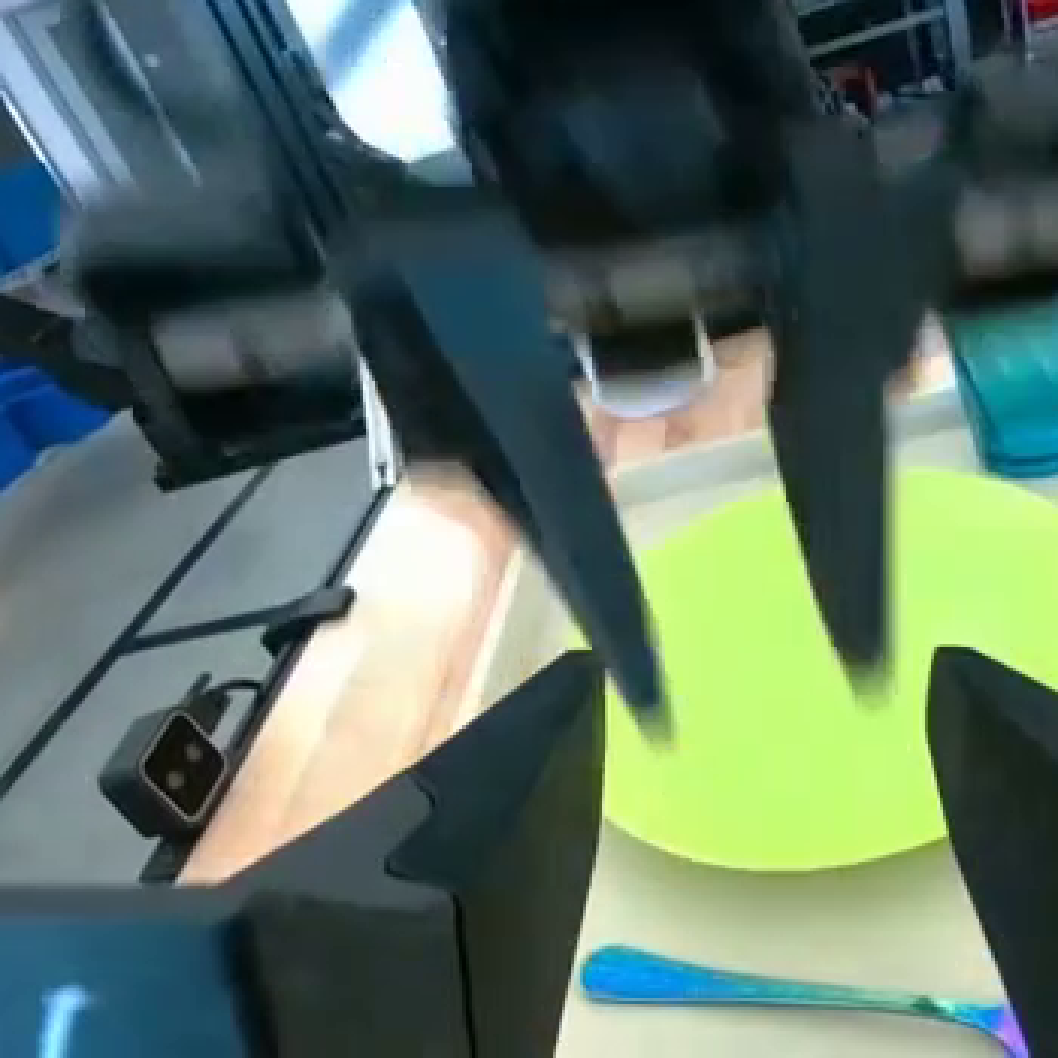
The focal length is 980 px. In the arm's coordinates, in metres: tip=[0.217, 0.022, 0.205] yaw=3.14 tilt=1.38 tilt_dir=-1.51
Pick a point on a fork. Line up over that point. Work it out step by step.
Fork: at (802, 993)
Where the gripper would land: below the picture
Gap right in the picture ≈ -0.042 m
Gap up in the picture ≈ 0.104 m
Picture right, in the arm's axes = (cos(yaw), sin(yaw)) = (cos(3.14), sin(3.14)) = (-1.000, 0.002)
Picture up, in the arm's axes = (-sin(yaw), cos(yaw)) = (-0.002, -1.000)
Move = gap right × picture right + gap up × picture up = -0.042 × (-1.000, 0.002) + 0.104 × (-0.002, -1.000) = (0.042, -0.104) m
Target = tip + move = (0.217, 0.022) + (0.042, -0.104) = (0.259, -0.082) m
Length of the move = √(0.042² + (-0.104)²) = 0.112 m
Already lined up (within 0.02 m)? 0.112 ≥ 0.02, so no
